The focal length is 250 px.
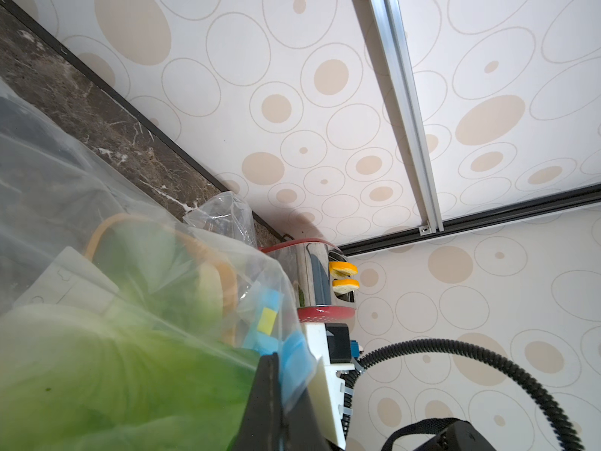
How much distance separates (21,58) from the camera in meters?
0.295

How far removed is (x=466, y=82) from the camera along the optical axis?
0.455 meters

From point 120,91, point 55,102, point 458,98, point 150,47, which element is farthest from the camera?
point 458,98

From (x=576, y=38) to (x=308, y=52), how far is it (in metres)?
0.390

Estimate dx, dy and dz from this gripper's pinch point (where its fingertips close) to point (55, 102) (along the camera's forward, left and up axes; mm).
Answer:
(224, 332, 211)

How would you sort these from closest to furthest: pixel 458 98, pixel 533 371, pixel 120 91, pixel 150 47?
pixel 150 47 → pixel 120 91 → pixel 458 98 → pixel 533 371

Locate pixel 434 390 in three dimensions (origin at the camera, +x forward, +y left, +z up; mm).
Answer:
(647, -321, -374)

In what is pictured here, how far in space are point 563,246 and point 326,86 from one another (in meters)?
0.673

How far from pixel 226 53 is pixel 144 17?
12.4 cm

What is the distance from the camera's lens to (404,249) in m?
0.823

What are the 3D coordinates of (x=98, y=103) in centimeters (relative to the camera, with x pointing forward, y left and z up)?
(37.2, 32.4, 18.2)

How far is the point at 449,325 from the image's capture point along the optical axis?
691 millimetres

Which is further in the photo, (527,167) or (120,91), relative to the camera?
(527,167)

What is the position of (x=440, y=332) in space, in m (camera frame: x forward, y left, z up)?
(0.691, -0.356, -0.260)

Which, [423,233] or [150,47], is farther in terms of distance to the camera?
[423,233]

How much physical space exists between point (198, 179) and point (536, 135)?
2.281 feet

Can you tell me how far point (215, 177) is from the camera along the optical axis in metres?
0.624

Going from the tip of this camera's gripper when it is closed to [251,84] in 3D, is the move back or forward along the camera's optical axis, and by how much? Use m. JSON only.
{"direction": "forward", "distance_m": 0.349}

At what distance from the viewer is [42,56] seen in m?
0.317

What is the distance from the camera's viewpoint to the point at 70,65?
34.7 centimetres

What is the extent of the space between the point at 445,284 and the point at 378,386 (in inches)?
12.43

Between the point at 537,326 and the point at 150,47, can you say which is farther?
the point at 537,326

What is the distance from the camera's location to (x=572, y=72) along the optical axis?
1.477 feet

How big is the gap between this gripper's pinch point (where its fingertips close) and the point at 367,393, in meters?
0.737

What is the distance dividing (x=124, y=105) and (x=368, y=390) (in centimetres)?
84.2

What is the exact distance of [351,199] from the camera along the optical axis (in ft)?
2.331

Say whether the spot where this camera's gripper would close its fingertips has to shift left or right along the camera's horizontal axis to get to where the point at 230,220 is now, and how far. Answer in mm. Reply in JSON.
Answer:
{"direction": "left", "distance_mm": 138}
